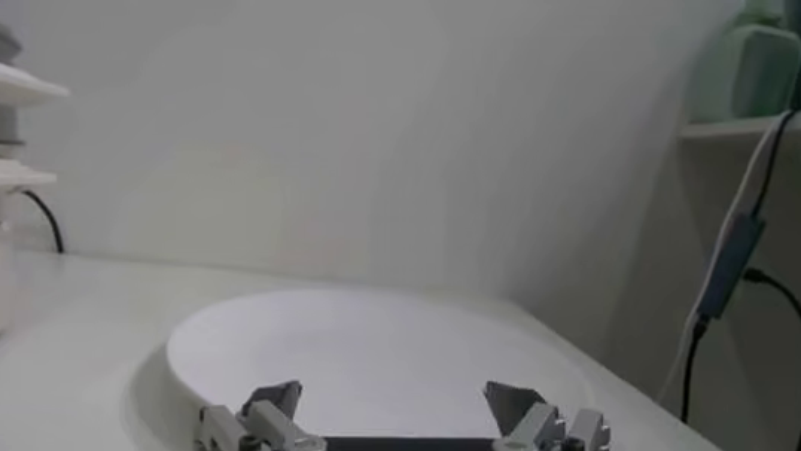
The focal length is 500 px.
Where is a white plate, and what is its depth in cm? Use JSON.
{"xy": [393, 357], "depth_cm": 43.3}
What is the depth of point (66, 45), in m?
0.614
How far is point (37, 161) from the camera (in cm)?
64.2
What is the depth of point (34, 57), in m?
0.613
